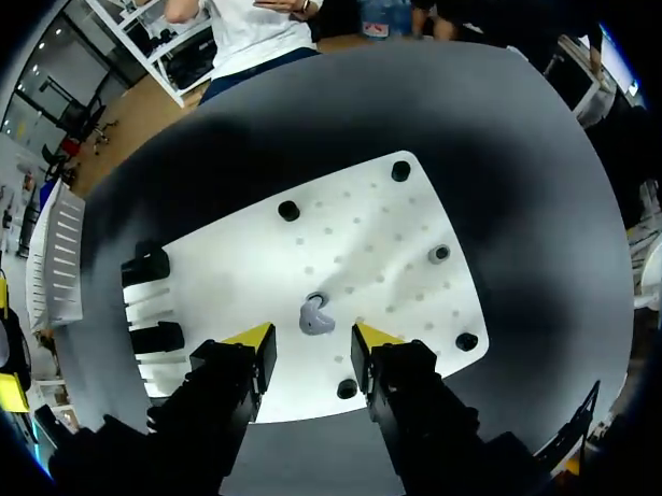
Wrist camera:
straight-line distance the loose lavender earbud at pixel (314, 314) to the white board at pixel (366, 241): 5.8 centimeters
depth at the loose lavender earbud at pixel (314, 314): 11.2 centimeters
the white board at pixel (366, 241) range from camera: 14.3 centimeters
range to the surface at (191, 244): 15.9 centimeters
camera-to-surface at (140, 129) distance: 135.2 centimeters
